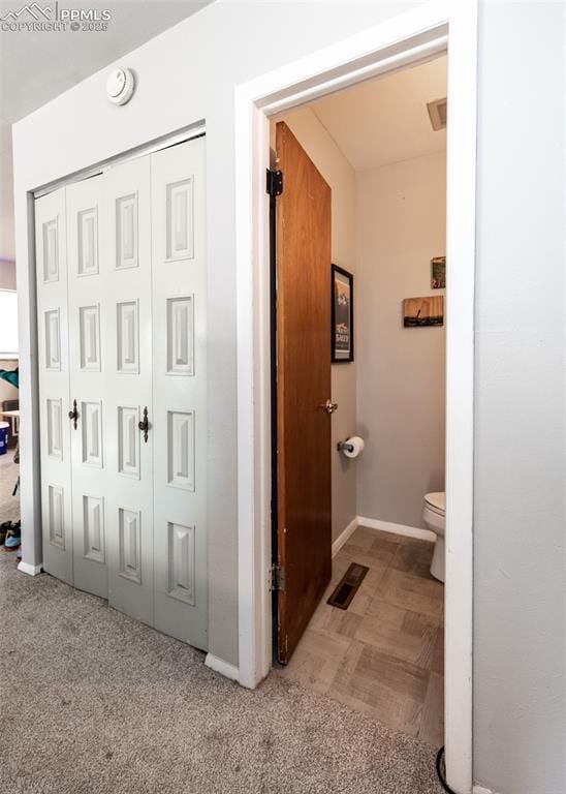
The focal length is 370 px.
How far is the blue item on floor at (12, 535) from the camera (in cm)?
245.1
